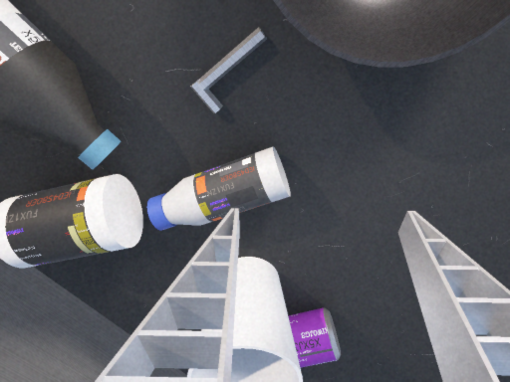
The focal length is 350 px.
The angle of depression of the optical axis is 60°.
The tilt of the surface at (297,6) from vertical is 22°.
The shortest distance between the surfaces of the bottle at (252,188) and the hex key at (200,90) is 4.1 cm.
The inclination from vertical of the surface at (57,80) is 23°.
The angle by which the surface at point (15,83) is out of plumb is 61°.
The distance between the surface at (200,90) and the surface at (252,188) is 8.5 cm.
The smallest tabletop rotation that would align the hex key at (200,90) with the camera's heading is 50°.
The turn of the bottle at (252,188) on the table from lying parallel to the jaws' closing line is 22°.
